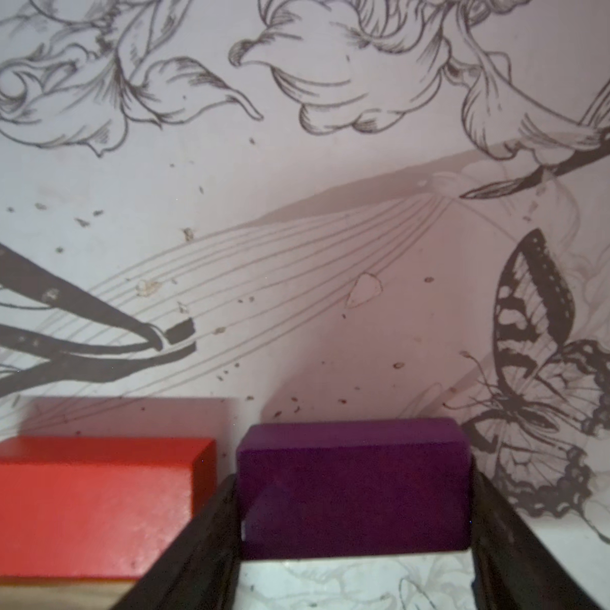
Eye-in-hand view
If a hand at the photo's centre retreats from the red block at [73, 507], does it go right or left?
right

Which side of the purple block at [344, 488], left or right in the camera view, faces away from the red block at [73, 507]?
right

